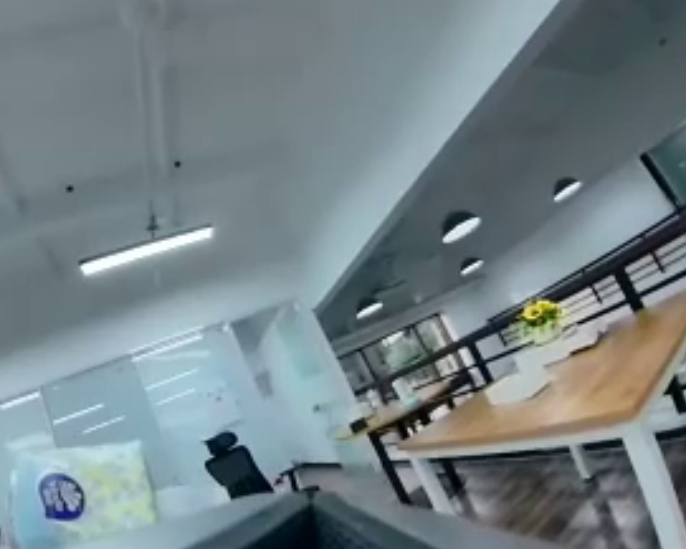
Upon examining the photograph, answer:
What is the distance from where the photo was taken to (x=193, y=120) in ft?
10.485

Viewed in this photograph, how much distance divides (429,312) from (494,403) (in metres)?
6.906

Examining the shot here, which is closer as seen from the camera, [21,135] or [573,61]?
[21,135]

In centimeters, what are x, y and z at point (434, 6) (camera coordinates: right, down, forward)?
(59.4, -169.1, 215.7)

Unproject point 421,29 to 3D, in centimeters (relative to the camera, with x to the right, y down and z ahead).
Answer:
(53.1, -160.8, 229.3)

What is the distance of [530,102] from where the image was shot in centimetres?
538.8

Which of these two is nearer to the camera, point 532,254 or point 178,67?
point 178,67

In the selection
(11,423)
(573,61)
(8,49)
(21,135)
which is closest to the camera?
(8,49)

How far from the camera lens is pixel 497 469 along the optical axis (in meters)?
2.565

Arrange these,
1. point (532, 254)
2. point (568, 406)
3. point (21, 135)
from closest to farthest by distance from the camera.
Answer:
point (568, 406), point (21, 135), point (532, 254)

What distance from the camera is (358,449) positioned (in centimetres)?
446.6

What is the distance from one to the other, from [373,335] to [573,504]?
5.849 m

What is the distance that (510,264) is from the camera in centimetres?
814.7

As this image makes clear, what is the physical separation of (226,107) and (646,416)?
3.594m

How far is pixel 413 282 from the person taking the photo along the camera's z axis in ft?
24.429

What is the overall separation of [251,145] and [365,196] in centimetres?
141.8

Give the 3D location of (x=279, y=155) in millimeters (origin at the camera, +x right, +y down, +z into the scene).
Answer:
(-691, -1337, 4155)

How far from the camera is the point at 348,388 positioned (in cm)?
439.3

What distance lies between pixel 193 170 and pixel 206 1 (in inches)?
67.83

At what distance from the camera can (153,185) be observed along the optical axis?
3.556 metres

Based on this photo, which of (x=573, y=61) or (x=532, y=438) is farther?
(x=573, y=61)

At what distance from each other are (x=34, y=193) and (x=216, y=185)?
6.071 feet

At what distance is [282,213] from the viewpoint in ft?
15.905
